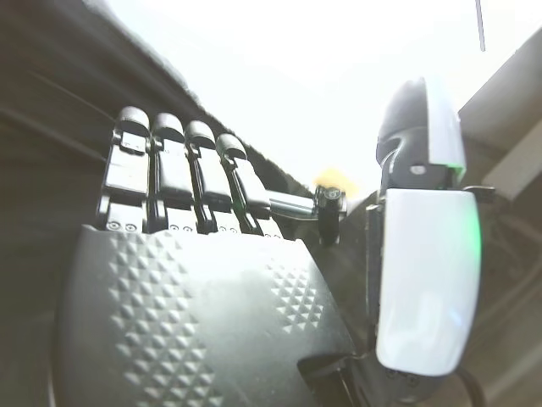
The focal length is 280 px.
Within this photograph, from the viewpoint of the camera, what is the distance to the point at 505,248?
180.0cm

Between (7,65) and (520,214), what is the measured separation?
2387mm

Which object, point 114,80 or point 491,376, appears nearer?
point 114,80

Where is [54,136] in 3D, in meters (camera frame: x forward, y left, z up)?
(0.442, 0.361, 0.141)

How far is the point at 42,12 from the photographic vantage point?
1.496 ft

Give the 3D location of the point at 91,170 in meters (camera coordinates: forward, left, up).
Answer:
(0.462, 0.313, 0.089)

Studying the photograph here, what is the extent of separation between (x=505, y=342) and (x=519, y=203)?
0.89 meters

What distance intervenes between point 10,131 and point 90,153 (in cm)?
10.6

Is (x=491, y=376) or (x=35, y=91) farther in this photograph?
(x=491, y=376)

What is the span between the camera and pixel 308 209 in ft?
1.50

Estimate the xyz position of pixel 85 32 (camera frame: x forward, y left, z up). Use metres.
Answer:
(0.492, 0.350, 0.345)

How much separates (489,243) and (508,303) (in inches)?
15.76

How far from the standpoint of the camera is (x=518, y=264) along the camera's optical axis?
5.841 feet

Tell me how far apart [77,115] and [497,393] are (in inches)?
94.52

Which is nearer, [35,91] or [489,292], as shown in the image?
[35,91]

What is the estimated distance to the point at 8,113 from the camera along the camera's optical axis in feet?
1.33

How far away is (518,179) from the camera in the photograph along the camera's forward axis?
1.61 m

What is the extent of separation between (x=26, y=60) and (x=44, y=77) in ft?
0.11

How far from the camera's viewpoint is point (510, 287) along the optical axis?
1794 mm

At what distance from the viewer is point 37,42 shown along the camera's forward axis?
0.45 meters

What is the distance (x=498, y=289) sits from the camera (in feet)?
5.96
